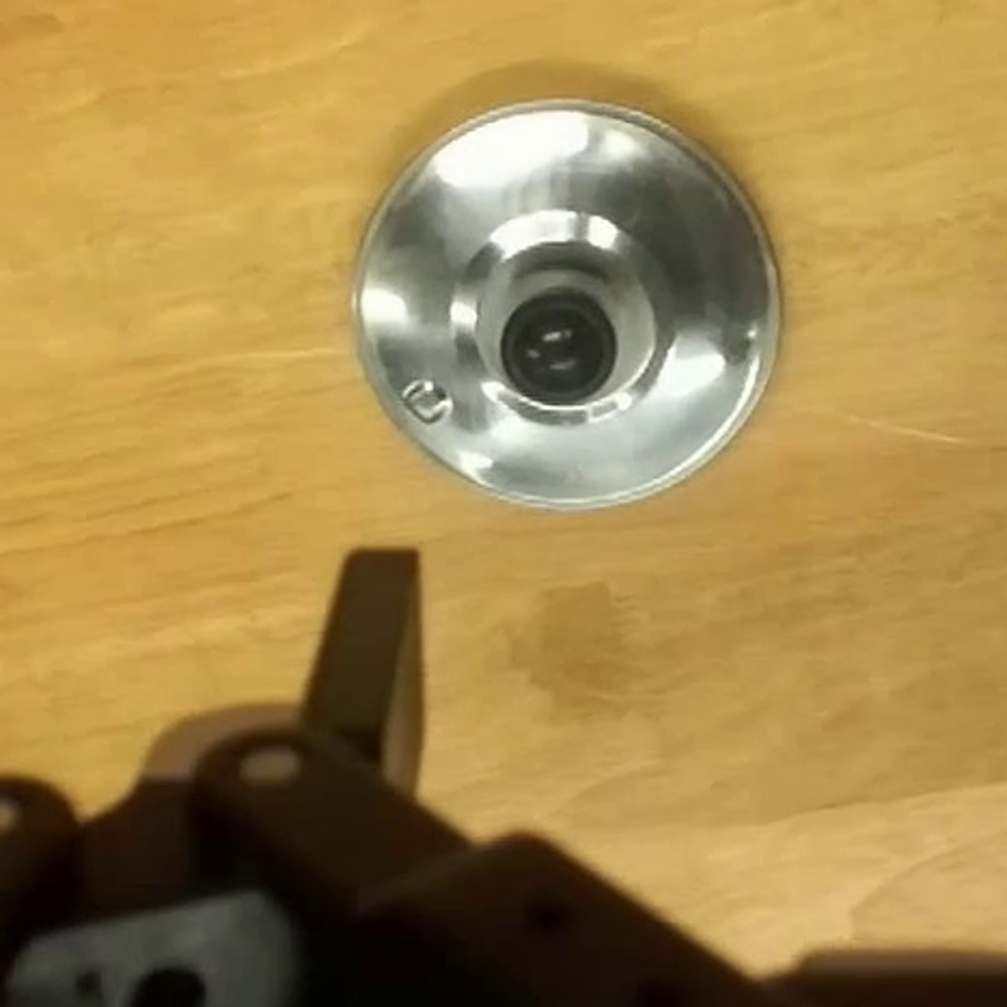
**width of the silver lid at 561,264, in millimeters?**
About 95mm.

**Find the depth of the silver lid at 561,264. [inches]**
About 13.4in.

